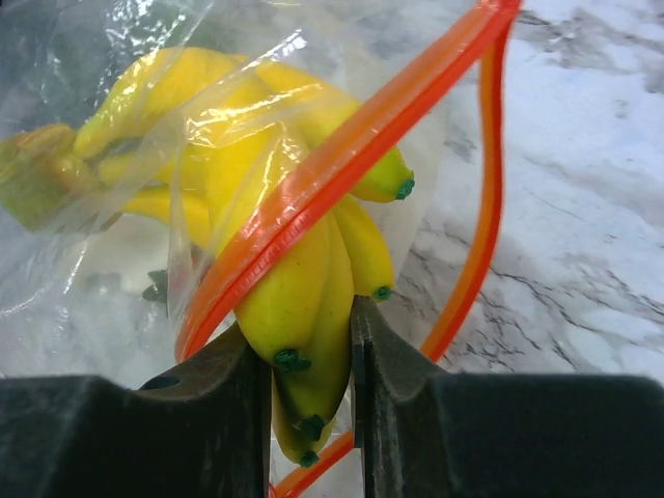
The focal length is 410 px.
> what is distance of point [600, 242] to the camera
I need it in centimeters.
19.8 cm.
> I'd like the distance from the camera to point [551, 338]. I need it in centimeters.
19.0 cm.
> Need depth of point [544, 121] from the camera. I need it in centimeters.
22.9 cm.
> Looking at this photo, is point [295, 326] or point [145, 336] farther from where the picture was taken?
Point [145, 336].
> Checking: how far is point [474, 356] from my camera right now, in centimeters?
19.7 cm.
